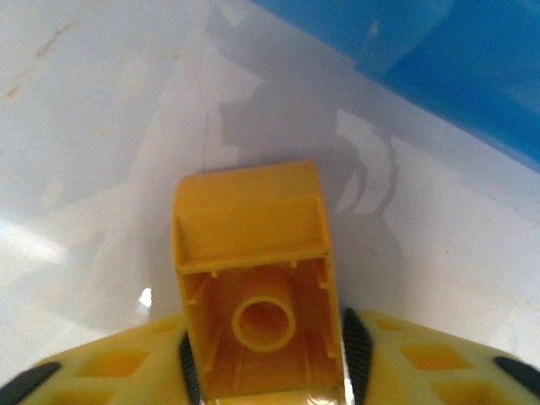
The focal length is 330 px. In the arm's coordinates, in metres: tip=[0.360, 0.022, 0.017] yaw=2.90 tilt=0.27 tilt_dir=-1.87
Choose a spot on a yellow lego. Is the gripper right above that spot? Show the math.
Yellow lego: at (257, 337)
Going straight down, the gripper lands at: (276, 325)
Error right in the picture ≈ -0.005 m
Error up in the picture ≈ 0.008 m, after correcting for the viewing angle (in raw pixels, the point is below the landing spot)
Picture right, in the arm's axes = (cos(yaw), sin(yaw)) = (cos(2.90), sin(2.90)) = (-0.971, 0.239)
Picture up, in the arm's axes = (-sin(yaw), cos(yaw)) = (-0.239, -0.971)
Move = error right × picture right + error up × picture up = -0.005 × (-0.971, 0.239) + 0.008 × (-0.239, -0.971) = (0.003, -0.009) m
New position = tip + move = (0.360, 0.022) + (0.003, -0.009) = (0.363, 0.013) m
Length of the move = √(0.003² + (-0.009)²) = 0.009 m
Lined up (within 0.02 m)? 0.009 < 0.02, so yes
